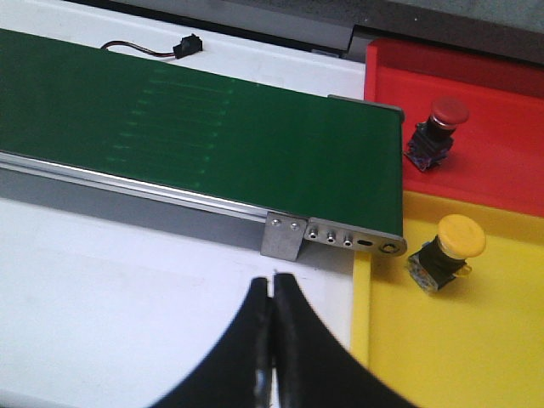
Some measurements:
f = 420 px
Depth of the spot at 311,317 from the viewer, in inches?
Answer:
The camera is separated from the spot at 311,317 by 4 inches.
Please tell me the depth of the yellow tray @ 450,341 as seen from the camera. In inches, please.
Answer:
Measured from the camera, the yellow tray @ 450,341 is 14 inches away.
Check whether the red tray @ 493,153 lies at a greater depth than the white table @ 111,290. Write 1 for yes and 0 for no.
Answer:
1
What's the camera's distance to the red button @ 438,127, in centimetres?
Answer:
Measured from the camera, the red button @ 438,127 is 42 centimetres away.
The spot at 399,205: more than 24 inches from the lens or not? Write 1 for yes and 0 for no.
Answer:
0
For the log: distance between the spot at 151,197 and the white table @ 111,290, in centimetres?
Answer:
The estimated distance from the white table @ 111,290 to the spot at 151,197 is 9 centimetres.
